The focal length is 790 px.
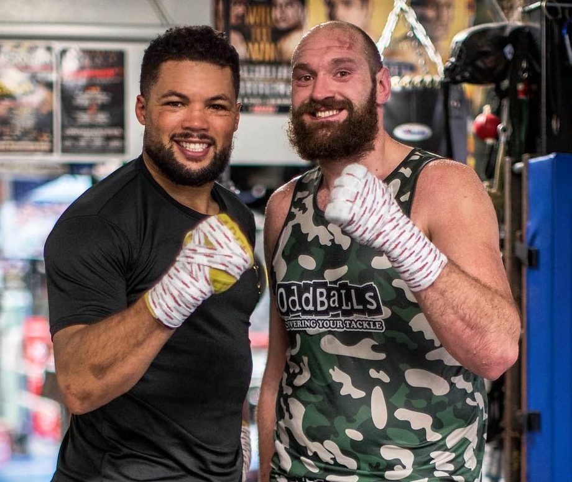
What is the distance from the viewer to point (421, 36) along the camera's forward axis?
11.7 feet

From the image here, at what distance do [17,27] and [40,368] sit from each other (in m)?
1.85

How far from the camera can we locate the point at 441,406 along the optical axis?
68.0 inches

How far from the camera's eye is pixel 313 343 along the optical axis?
5.93 ft

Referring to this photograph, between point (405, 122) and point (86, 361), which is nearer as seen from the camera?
point (86, 361)

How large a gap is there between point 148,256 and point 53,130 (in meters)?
2.84

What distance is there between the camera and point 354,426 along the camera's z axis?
174 centimetres

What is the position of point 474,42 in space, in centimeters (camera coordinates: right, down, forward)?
(75, -79, 314)

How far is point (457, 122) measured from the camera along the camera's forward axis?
3.56 metres

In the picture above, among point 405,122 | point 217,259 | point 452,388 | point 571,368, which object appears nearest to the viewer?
point 217,259

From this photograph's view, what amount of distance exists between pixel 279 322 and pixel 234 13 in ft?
8.65

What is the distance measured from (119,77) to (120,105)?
5.9 inches

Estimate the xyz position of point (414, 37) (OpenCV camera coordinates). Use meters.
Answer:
(0.62, -0.98, 3.79)

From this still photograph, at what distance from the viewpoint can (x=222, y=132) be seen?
1.84 meters

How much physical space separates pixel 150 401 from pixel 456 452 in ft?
2.24

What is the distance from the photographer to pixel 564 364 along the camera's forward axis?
9.29ft

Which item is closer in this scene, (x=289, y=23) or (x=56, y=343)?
(x=56, y=343)

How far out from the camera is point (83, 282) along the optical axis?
1560 mm

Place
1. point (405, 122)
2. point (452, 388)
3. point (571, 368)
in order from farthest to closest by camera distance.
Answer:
point (405, 122) > point (571, 368) > point (452, 388)

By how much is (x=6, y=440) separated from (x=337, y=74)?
336cm

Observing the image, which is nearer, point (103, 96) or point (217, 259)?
point (217, 259)

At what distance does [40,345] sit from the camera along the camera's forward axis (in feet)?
14.3

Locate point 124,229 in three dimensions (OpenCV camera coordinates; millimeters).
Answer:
(-343, -24, 1671)
